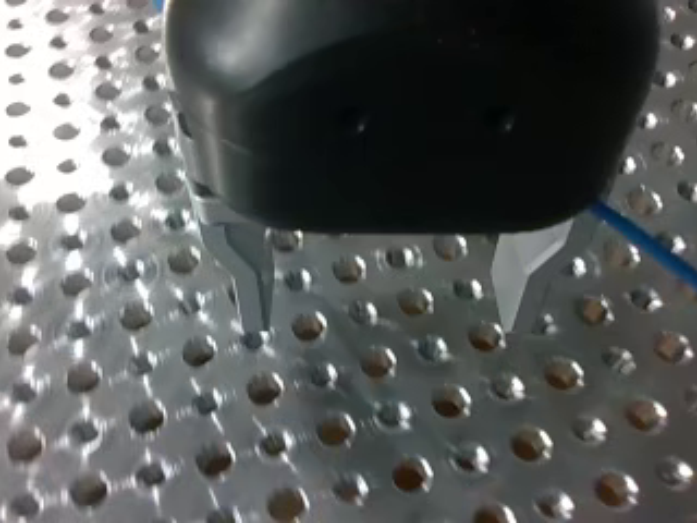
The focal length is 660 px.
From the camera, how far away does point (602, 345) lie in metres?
0.167

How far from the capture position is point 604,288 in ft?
0.575

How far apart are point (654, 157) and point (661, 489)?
0.320 ft

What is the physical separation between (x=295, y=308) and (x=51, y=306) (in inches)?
2.55

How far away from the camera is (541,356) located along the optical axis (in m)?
0.165

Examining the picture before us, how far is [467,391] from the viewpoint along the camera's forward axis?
0.528 ft

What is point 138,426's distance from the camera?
15.8cm

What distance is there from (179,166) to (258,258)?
0.230ft

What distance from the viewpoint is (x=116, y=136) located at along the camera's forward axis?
20.5 centimetres

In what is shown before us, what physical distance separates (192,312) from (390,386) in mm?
55

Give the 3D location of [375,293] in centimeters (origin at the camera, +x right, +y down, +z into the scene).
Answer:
(0.7, 0.8, 17.5)

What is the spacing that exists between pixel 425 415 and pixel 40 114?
0.152m

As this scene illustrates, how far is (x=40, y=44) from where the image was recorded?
0.746 feet

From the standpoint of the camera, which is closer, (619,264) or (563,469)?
(563,469)

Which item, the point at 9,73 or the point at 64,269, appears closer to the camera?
the point at 64,269

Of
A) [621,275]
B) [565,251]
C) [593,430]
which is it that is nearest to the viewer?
[565,251]

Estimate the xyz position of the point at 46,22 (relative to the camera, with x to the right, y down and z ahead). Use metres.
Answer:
(-0.105, -0.083, 0.233)

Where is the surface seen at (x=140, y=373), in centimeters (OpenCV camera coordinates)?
(-5.2, 2.8, 16.4)

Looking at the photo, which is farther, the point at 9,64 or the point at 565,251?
the point at 9,64

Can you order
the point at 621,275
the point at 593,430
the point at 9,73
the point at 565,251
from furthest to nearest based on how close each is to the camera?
the point at 9,73, the point at 621,275, the point at 593,430, the point at 565,251

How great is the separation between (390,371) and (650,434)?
0.203ft

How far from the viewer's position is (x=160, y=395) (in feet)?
0.529

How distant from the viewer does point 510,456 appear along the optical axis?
15.2 cm
